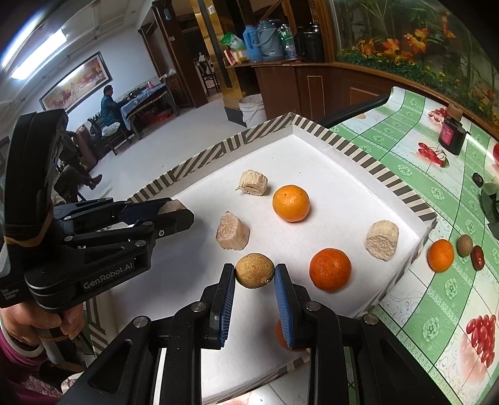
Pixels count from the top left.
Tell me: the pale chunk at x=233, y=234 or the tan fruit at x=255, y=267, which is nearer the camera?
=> tan fruit
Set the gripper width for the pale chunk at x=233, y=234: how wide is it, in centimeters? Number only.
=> 3
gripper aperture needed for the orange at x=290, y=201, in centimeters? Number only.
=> 3
